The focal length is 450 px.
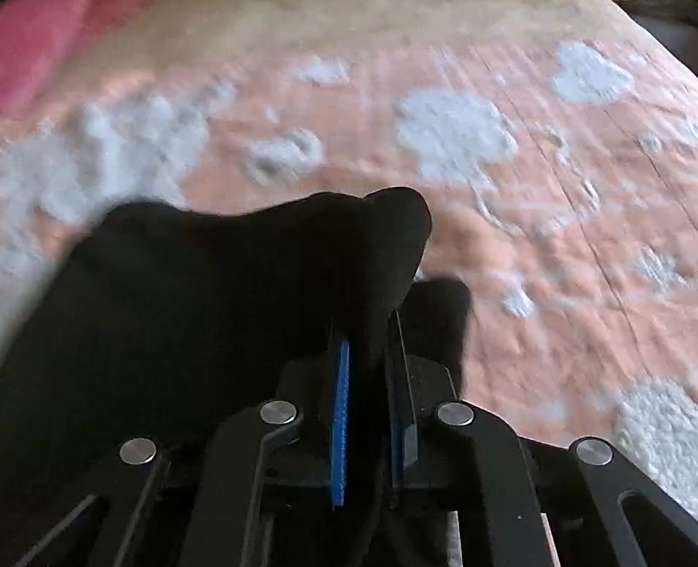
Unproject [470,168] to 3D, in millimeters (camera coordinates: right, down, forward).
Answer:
(83, -77, 291)

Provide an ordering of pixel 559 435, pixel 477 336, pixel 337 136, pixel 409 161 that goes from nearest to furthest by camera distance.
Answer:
pixel 559 435 → pixel 477 336 → pixel 409 161 → pixel 337 136

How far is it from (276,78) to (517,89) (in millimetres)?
249

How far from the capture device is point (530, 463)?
0.224 ft

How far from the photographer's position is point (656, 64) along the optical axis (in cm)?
37.9

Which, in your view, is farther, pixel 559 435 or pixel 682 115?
pixel 682 115

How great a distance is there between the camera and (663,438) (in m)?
0.153

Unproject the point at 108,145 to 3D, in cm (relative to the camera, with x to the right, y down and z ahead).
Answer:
(-24.1, -12.8, 38.7)

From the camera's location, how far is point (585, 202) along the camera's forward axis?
25.5 centimetres

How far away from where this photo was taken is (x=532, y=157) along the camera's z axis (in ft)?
0.960

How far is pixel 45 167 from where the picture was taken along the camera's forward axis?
383mm

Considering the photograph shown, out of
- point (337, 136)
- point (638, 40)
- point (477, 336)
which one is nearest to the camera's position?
point (477, 336)

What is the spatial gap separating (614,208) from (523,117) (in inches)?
4.90

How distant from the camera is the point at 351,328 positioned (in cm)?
11.2

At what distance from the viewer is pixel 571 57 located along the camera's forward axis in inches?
15.84

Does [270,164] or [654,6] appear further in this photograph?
[654,6]

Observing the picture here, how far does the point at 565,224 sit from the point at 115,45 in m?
0.860

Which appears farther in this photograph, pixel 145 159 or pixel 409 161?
pixel 145 159

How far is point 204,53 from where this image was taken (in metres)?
0.547

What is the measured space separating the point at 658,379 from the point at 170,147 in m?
0.394

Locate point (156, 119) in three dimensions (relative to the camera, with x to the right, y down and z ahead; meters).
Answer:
(-0.201, -0.162, 0.412)

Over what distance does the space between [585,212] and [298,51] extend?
0.401 metres

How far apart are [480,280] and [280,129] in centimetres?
22.4
